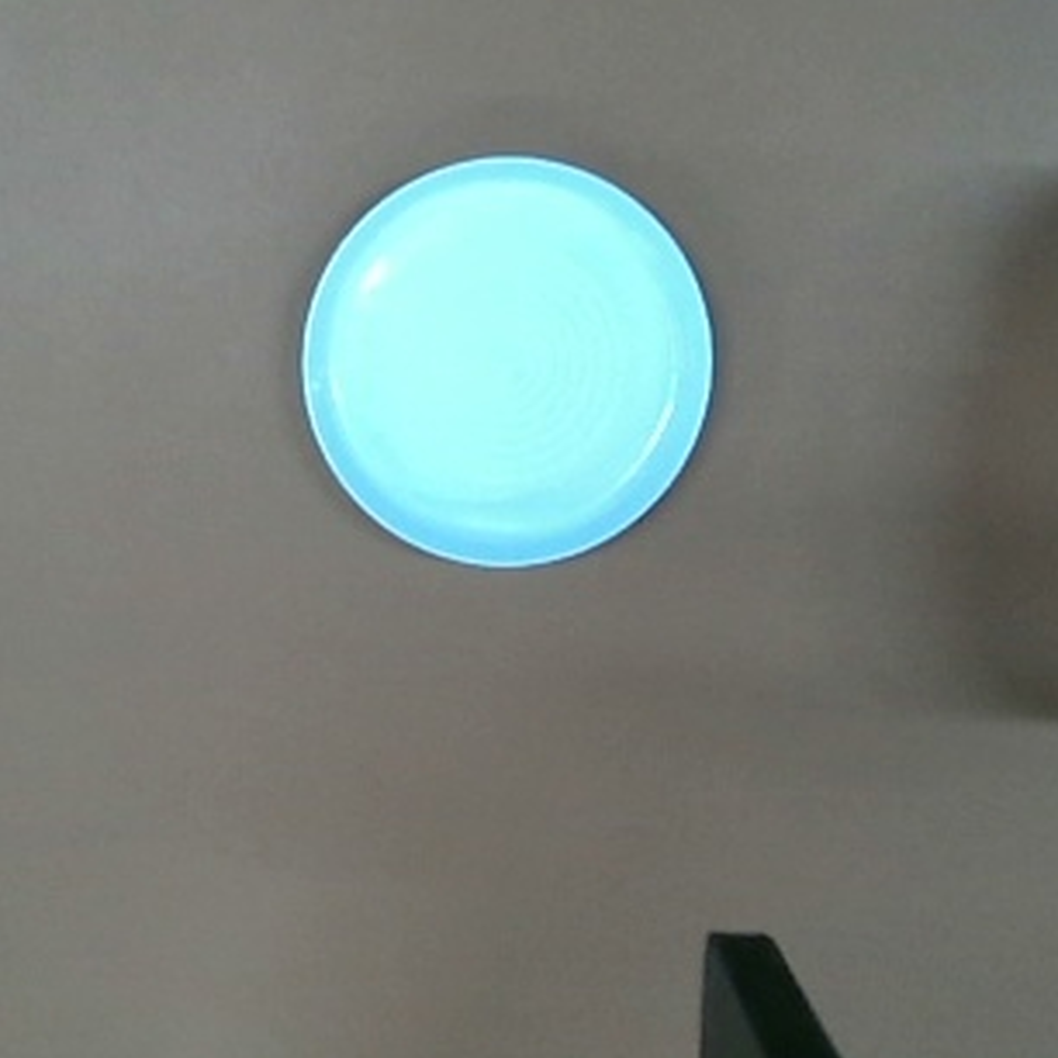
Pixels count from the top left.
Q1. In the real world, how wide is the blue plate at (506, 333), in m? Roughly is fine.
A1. roughly 0.19 m

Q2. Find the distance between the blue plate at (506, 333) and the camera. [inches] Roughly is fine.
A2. roughly 24 in

